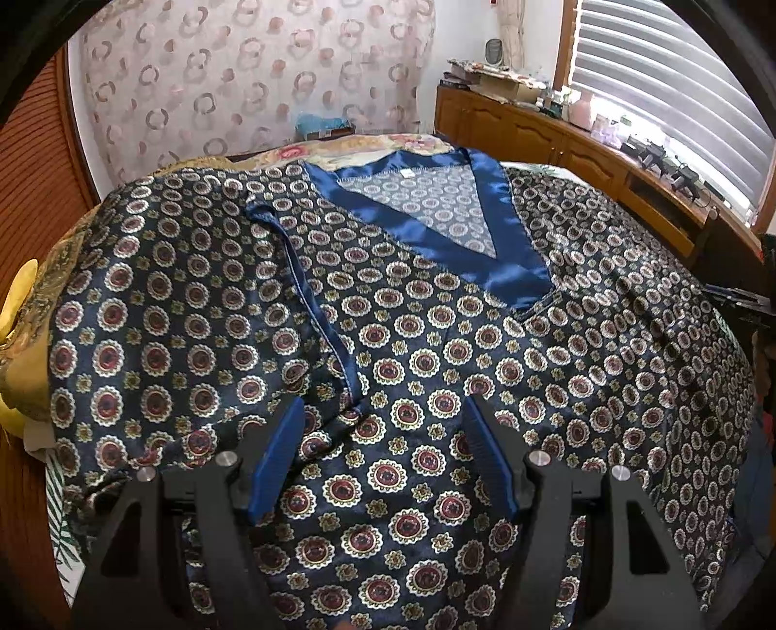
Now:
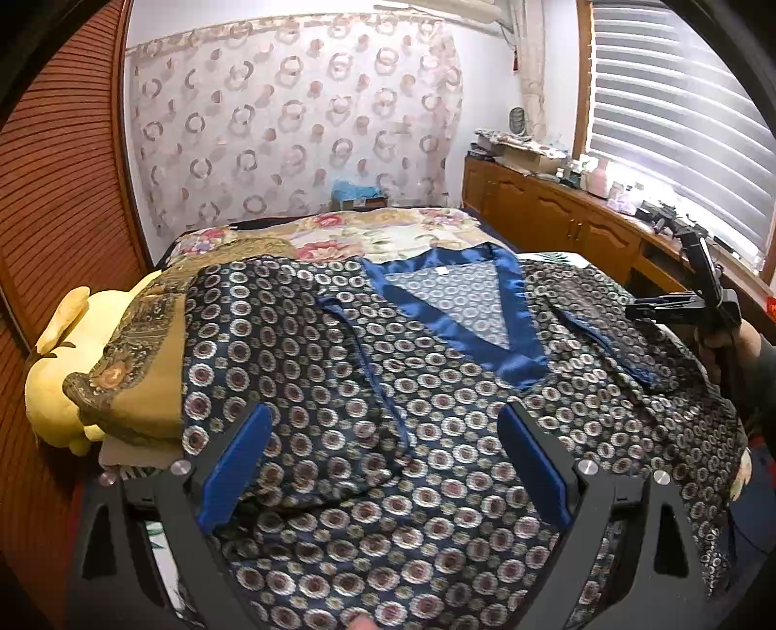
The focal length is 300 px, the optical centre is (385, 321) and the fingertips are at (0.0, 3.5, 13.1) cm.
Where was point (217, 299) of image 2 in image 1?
[110, 221]
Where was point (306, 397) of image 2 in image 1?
[216, 331]
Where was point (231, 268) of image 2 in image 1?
[136, 184]
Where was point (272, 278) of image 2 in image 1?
[186, 189]
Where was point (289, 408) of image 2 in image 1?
[188, 349]
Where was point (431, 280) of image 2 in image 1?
[394, 183]
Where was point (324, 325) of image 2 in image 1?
[252, 238]
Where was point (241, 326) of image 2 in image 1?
[127, 244]
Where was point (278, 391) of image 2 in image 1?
[174, 326]
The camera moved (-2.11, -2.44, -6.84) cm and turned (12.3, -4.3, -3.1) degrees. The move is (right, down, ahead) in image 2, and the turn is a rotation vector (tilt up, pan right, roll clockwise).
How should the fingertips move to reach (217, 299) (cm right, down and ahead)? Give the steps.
Match in image 1: (110, 221)
Lens distortion: too large to triangulate
Estimated depth ~ 20.3 cm
Right of the camera ~ -12.9 cm
Down from the camera ~ -1.7 cm
From the fingertips = (right, down, depth) - fingertips = (-12.9, -1.7, 20.3) - (0.0, 3.5, 13.1) = (-12.9, -5.2, 7.2) cm
Would the fingertips close on that exact spot? no
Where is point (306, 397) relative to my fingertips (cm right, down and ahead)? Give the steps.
Match in image 1: (216, 331)
Lens distortion: too large to triangulate
Estimated depth ~ 21.0 cm
Right of the camera ~ -5.8 cm
Down from the camera ~ 5.6 cm
From the fingertips = (right, down, depth) - fingertips = (-5.8, 5.6, 21.0) - (0.0, 3.5, 13.1) = (-5.8, 2.1, 7.9) cm
Would the fingertips close on that exact spot? no
